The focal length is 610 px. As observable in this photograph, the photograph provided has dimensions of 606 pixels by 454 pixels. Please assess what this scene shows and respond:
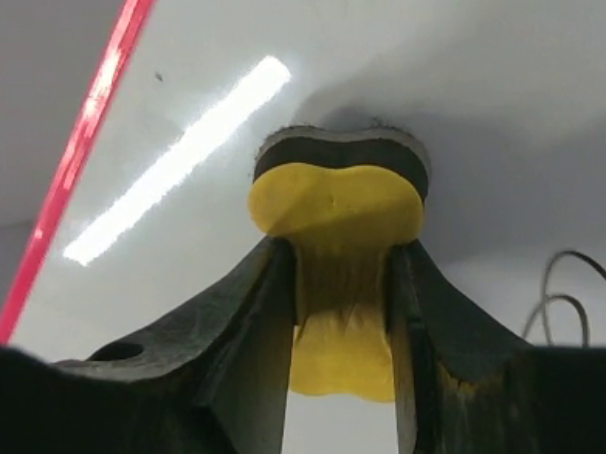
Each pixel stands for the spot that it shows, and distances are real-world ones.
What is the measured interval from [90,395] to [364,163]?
84 millimetres

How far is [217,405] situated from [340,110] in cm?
8.0

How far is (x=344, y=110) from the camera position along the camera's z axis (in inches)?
5.33

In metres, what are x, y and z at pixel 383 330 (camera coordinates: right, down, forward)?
(0.019, 0.024, 0.142)

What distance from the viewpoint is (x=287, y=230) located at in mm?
131

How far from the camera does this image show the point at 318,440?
0.663 feet

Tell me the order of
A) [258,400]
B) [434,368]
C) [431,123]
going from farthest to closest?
[431,123] → [258,400] → [434,368]

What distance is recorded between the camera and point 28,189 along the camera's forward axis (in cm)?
67.7

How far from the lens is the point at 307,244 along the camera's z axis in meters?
0.132

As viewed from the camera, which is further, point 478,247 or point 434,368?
point 478,247

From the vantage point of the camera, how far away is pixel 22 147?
563 mm

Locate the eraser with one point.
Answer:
(333, 206)

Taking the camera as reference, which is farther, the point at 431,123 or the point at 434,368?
the point at 431,123

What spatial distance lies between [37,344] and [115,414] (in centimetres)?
17.0

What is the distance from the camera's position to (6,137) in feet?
1.734

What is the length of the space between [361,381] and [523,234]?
0.177 feet

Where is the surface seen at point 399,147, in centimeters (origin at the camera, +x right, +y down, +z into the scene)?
(2.1, -1.7, 12.8)

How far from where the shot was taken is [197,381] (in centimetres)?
7.0
